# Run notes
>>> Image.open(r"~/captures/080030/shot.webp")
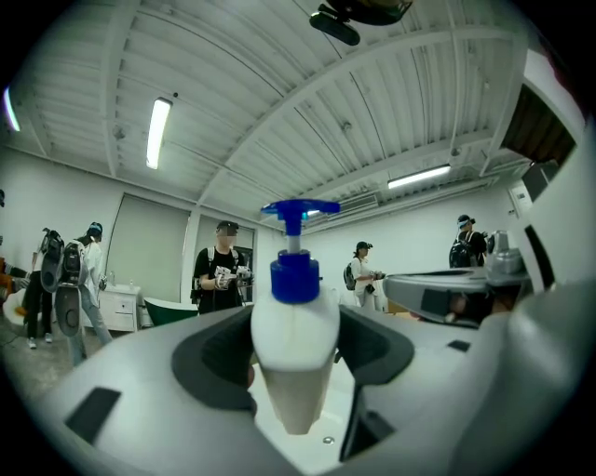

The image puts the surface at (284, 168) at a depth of 7.5 ft.
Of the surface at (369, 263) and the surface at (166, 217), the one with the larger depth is the surface at (369, 263).
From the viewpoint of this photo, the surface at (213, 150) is 5.6 ft away.
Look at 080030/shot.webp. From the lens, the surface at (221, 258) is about 3.7 ft away.
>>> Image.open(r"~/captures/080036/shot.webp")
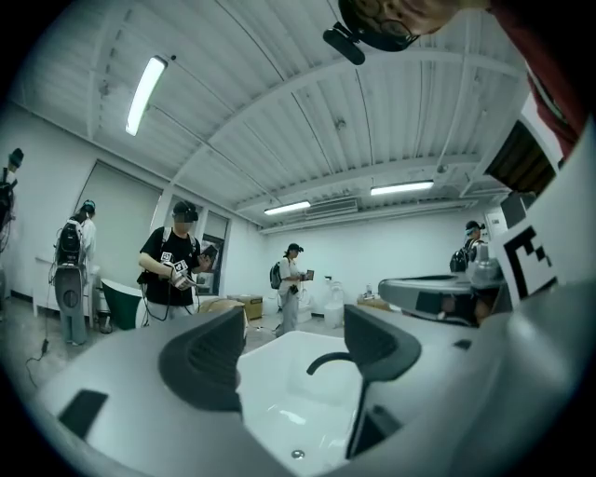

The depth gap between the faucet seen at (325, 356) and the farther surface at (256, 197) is 9.6 ft.
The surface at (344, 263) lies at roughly 11.3 ft from the camera.
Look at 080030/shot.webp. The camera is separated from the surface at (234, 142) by 5.4 ft.
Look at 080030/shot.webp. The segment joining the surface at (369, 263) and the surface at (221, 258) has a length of 10.9 ft.
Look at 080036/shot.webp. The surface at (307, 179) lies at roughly 8.7 ft from the camera.
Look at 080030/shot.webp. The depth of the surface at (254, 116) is 4.4 ft.
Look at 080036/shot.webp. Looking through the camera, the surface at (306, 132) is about 5.3 ft away.
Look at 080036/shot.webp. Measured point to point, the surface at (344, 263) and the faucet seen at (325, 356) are 10.9 ft apart.
